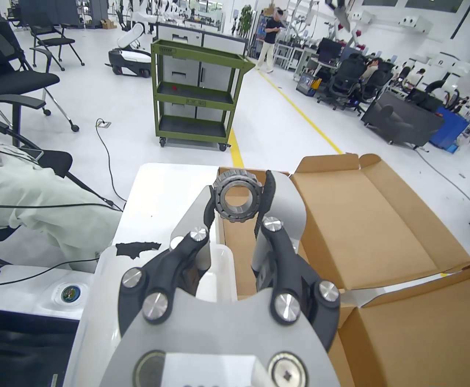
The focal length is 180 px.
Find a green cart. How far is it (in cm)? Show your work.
Position in the image: (180, 74)
Endpoints: (153, 91), (236, 104)
Span in pixels = sqrt((236 - 153)**2 + (104 - 91)**2) = 84 px
True span ~ 66.2 cm
Depth = focal length * true span / span in pixels = 180 * 66.2 / 84 = 141.9 cm
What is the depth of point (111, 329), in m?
0.264
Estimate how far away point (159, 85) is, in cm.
144.7
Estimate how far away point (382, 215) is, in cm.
38.4
